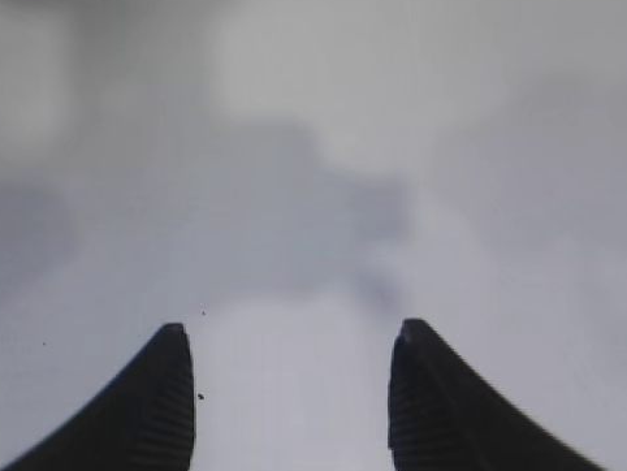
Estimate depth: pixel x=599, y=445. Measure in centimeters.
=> 23.5 centimeters
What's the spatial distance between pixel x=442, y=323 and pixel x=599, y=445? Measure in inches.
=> 2.7 inches
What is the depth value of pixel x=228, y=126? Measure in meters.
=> 0.234 meters
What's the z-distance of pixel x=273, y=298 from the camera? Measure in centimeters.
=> 23.1 centimeters
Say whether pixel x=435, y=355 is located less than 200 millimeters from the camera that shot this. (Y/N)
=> Y
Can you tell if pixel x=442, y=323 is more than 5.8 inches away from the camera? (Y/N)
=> Y
